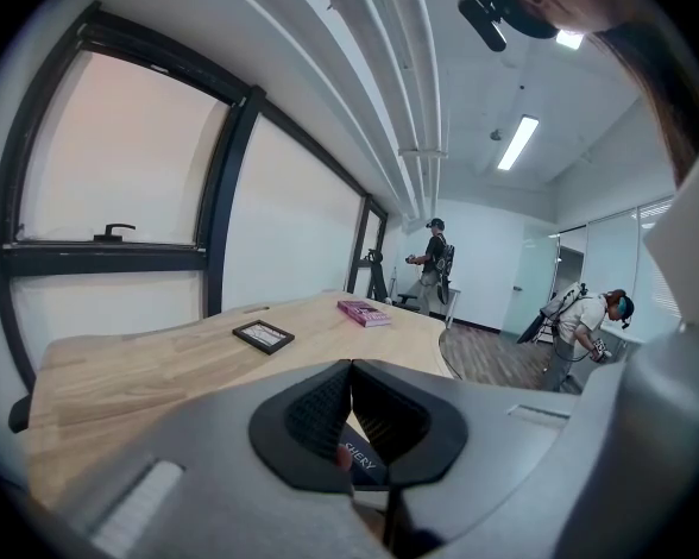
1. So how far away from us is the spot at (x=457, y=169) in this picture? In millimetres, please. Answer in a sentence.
The estimated depth of the spot at (x=457, y=169) from the camera is 3330 millimetres.
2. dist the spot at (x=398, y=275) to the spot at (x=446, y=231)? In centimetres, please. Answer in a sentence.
As the crow flies, the spot at (x=398, y=275) to the spot at (x=446, y=231) is 144.2 centimetres.
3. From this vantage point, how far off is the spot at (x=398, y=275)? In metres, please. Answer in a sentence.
The spot at (x=398, y=275) sits 3.729 metres from the camera.
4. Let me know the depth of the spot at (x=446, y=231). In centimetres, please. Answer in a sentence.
Looking through the camera, the spot at (x=446, y=231) is about 355.2 centimetres away.
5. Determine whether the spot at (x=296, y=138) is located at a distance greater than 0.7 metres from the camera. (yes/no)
yes
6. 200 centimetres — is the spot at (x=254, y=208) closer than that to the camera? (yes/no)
yes
